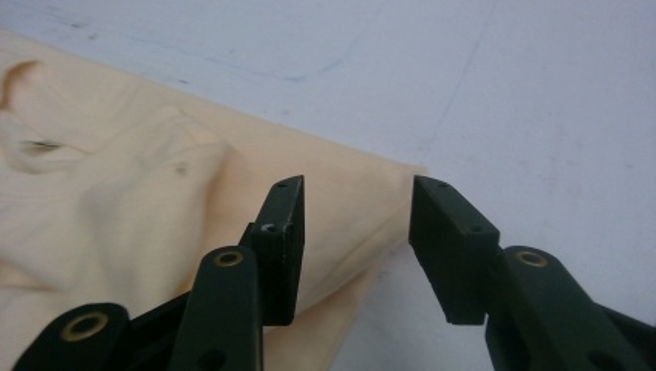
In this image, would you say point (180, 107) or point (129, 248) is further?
point (180, 107)

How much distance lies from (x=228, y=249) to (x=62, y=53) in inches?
10.01

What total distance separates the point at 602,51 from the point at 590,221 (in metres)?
0.117

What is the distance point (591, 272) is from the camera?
0.124m

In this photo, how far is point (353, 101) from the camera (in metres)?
0.187

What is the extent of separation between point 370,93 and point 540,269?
0.469 ft

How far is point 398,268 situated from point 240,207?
0.075m

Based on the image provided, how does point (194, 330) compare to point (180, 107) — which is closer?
point (194, 330)

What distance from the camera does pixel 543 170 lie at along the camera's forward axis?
15.1cm

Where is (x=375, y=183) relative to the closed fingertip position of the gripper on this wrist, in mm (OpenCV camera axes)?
(13, -7, 41)

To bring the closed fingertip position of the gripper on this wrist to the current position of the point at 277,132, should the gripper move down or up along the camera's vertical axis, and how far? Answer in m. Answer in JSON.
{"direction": "up", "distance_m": 0.035}

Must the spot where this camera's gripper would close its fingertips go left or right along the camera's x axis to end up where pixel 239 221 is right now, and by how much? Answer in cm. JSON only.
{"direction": "left", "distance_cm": 4.8}

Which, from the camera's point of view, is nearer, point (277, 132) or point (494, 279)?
point (494, 279)

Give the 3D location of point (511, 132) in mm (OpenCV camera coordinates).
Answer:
(90, -26, 164)

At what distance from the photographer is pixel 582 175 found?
0.483ft

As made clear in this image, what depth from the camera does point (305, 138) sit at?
175 mm

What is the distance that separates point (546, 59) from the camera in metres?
0.191

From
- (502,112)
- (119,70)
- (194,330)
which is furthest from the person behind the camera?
(119,70)

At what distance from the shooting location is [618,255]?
0.415 ft

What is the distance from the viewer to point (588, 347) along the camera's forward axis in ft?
0.152

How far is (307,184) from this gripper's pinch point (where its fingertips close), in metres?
0.051

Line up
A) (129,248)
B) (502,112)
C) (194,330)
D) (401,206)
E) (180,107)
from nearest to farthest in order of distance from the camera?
1. (194,330)
2. (129,248)
3. (401,206)
4. (502,112)
5. (180,107)

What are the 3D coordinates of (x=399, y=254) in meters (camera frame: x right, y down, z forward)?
(0.029, 0.028, 0.136)

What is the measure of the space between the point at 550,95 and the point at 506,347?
16.1 cm

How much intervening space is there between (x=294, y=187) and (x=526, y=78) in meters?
0.160

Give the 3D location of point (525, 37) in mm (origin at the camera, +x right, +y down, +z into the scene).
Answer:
(121, -90, 204)

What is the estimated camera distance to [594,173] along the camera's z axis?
0.482ft
